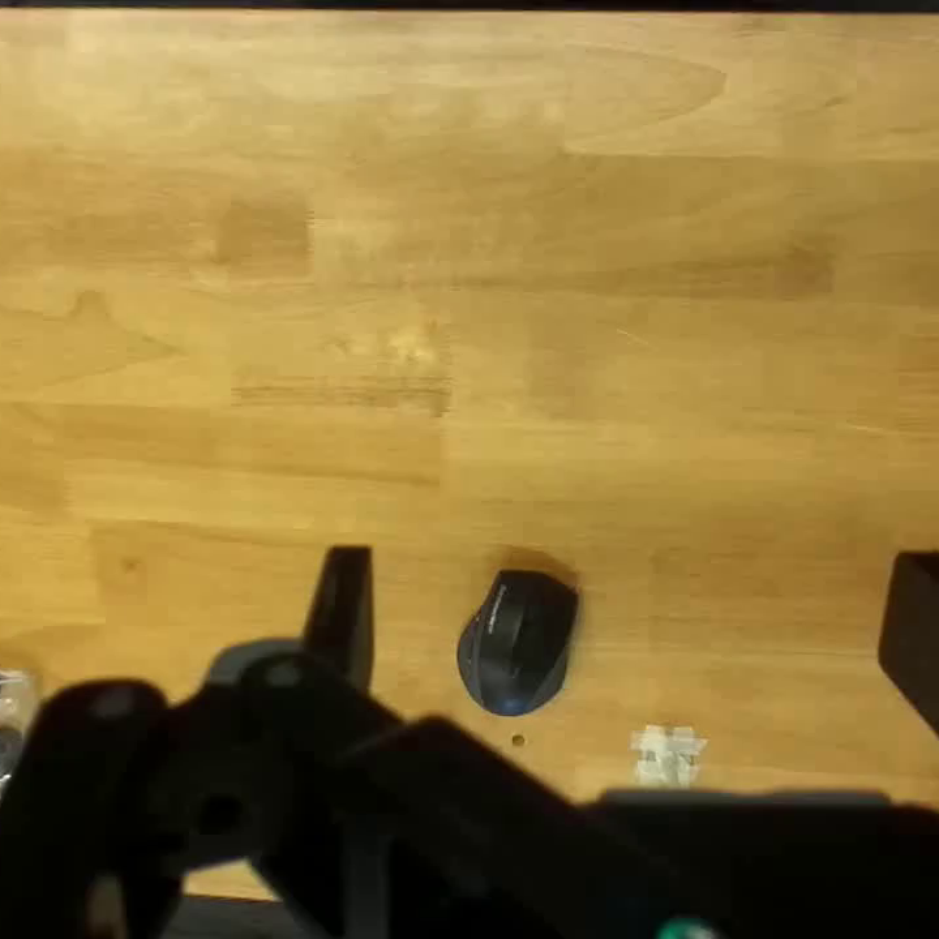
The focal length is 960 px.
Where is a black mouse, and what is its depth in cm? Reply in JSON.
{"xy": [511, 647], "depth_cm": 58.9}
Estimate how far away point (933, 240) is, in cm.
52.4
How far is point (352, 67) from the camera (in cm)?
52.5
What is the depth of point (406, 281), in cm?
55.8
